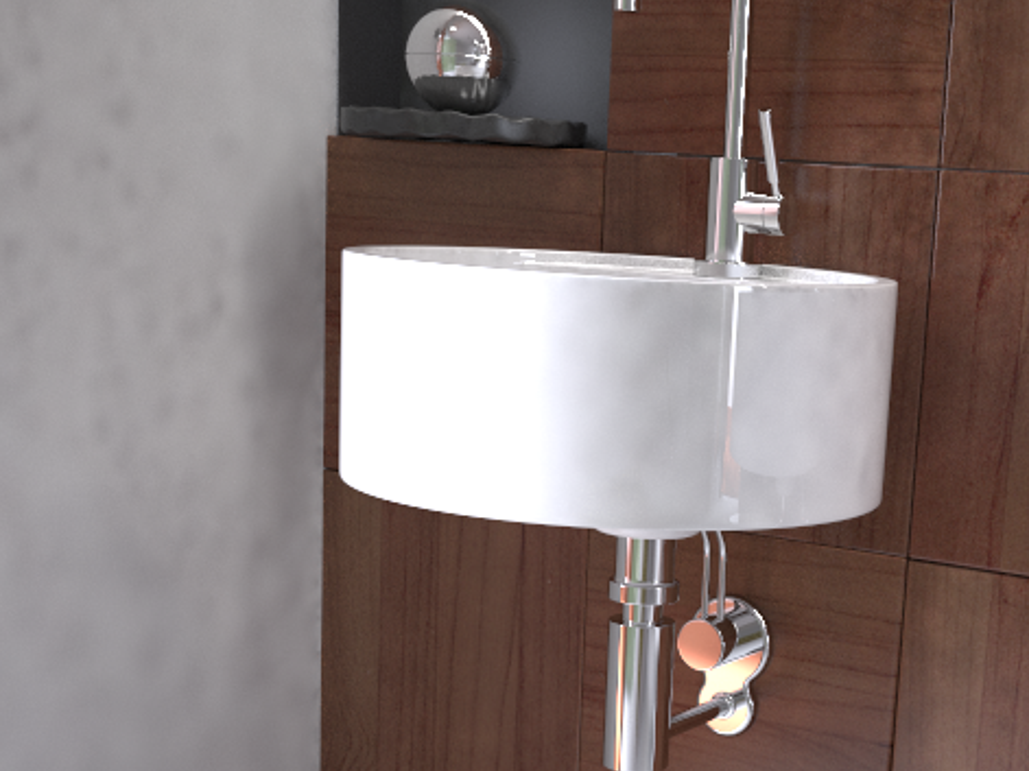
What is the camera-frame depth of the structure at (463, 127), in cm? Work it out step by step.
Edge pixels: (339, 119), (587, 133)
True span parallel to the image plane: about 22.6 cm
Span in pixels = sqrt((587 - 339)^2 + (133 - 119)^2) = 248 px
Focal length: about 1940 px
Distance from the camera = focal length * true span / span in pixels = 1940 * 22.6 / 248 = 176.8 cm
